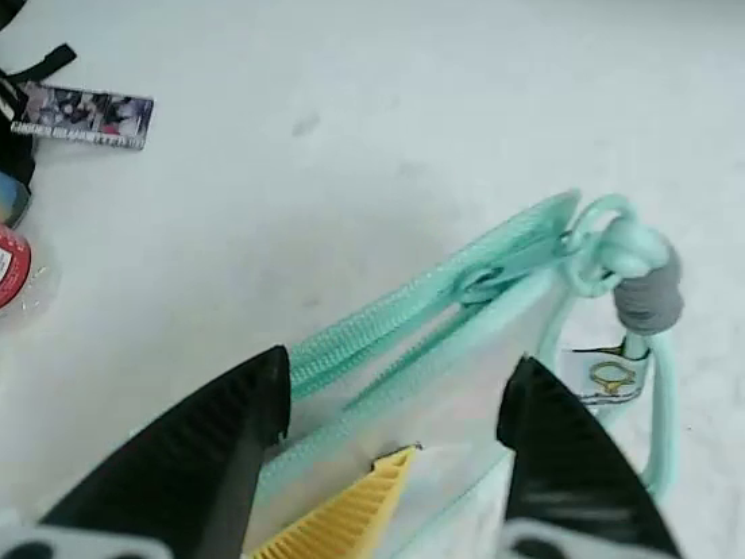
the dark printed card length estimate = 96 mm
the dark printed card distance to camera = 497 mm
